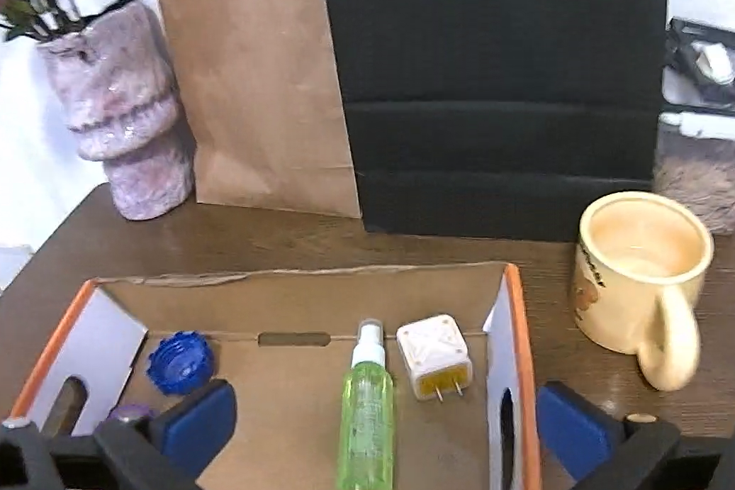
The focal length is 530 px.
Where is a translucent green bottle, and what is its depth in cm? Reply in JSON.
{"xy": [365, 470], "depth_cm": 28.2}
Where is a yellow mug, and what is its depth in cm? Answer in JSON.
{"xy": [644, 252], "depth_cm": 35.9}
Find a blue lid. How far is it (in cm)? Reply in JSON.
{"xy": [180, 364], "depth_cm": 36.9}
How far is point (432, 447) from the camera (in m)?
0.318
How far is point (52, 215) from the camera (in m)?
0.801
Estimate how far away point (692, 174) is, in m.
0.387
